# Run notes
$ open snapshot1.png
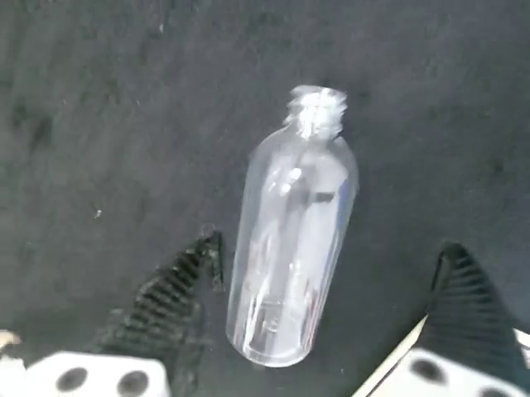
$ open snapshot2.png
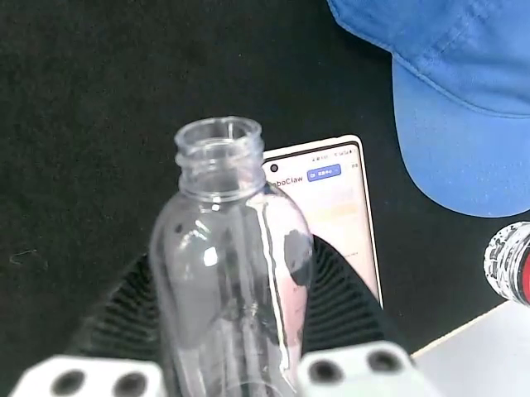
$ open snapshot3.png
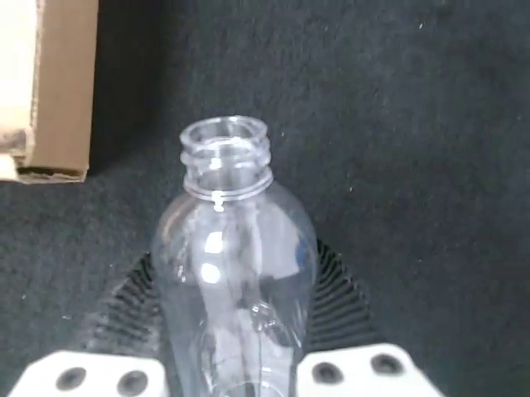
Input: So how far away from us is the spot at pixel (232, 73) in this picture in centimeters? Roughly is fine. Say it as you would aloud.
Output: sixteen centimetres
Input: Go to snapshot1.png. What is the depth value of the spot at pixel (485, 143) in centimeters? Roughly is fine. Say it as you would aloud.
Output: sixteen centimetres
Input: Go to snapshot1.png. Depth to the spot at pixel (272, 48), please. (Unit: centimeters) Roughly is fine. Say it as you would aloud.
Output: fourteen centimetres
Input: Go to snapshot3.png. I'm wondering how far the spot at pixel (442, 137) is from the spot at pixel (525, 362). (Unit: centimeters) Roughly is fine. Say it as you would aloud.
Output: eleven centimetres
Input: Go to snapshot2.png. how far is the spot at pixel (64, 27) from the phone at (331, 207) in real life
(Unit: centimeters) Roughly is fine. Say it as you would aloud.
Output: eighteen centimetres
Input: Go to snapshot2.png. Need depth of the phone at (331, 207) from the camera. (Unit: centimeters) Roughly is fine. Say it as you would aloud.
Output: twenty-four centimetres
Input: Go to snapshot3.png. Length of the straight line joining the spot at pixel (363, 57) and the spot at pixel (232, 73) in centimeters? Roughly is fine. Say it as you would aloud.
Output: six centimetres
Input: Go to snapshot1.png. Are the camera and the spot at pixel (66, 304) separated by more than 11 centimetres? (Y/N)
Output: Y
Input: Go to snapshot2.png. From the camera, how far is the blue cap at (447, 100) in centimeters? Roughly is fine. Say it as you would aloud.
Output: twenty-three centimetres
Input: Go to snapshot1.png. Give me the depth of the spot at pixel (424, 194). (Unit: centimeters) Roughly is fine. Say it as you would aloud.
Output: seventeen centimetres
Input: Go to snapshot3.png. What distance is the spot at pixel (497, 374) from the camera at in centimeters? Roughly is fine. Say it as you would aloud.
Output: seventeen centimetres
